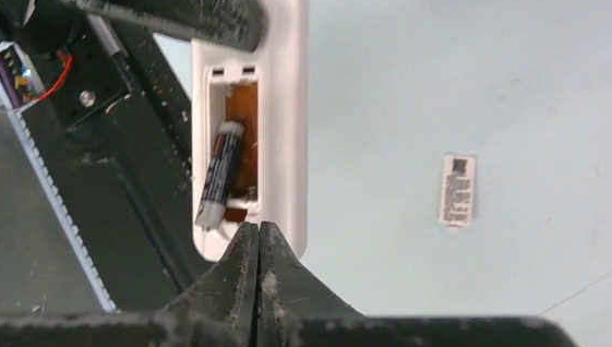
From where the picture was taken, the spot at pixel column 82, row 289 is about 40.1 centimeters away.
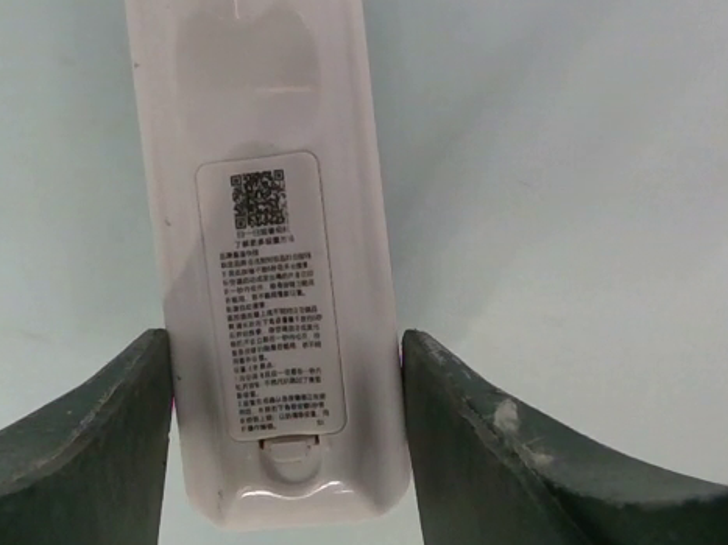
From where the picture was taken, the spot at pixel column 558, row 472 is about 7.5 centimeters away.
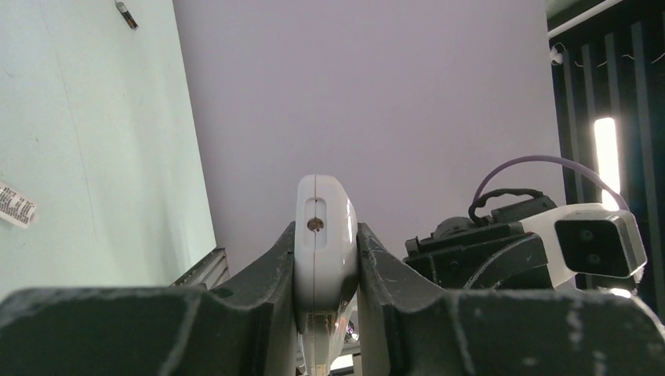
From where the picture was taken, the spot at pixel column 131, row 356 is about 3.0 centimeters away.
